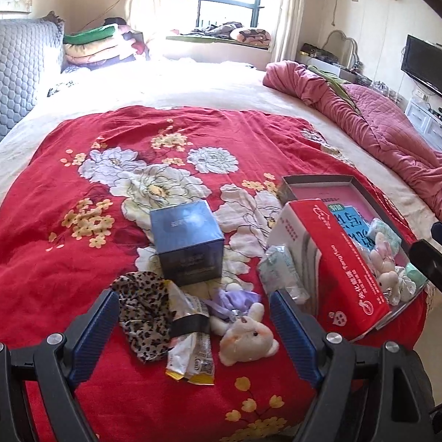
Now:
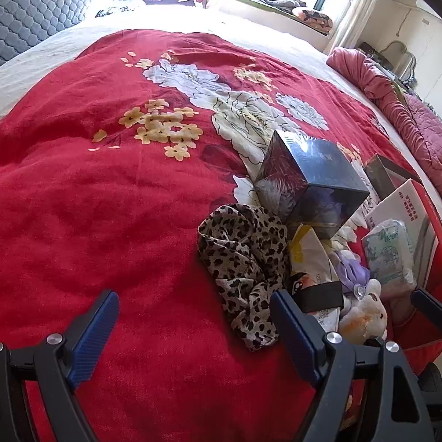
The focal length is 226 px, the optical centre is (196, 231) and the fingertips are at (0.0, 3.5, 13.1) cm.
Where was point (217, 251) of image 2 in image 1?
[116, 305]
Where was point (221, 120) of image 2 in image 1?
[129, 204]
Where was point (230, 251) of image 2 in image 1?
[122, 305]
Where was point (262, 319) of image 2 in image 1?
[147, 343]
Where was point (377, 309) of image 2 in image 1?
[246, 329]
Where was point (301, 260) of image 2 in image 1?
[171, 303]
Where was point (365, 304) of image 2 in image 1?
[234, 326]
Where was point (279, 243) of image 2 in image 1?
[158, 293]
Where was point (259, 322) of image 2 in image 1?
[145, 346]
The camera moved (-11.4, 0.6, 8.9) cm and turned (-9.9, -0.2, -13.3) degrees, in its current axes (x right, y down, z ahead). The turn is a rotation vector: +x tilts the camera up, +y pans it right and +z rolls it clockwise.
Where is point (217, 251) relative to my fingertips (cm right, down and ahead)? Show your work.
In image 1: (116, 305)
Lens distortion: too large to triangulate
Estimated depth ≈ 15.1 cm
Right of the camera = (x − centre x) × depth / focal length = (217 − 196) × 15.1 / 226 = 1.4 cm
Down from the camera = (y − centre y) × depth / focal length = (251 − 231) × 15.1 / 226 = 1.3 cm
Offset = (right, down, depth) − fingertips = (1.4, 1.3, 15.1) − (0.0, 3.5, 13.1) = (1.4, -2.2, 2.0) cm
Between the fingers? no
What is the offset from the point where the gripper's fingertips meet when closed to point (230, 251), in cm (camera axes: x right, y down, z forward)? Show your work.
In image 1: (122, 305)
Lens distortion: too large to triangulate
Estimated depth ≈ 14.9 cm
Right of the camera = (x − centre x) × depth / focal length = (230 − 196) × 14.9 / 226 = 2.2 cm
Down from the camera = (y − centre y) × depth / focal length = (251 − 231) × 14.9 / 226 = 1.3 cm
Offset = (right, down, depth) − fingertips = (2.2, 1.3, 14.9) − (0.0, 3.5, 13.1) = (2.2, -2.2, 1.8) cm
Between the fingers? no
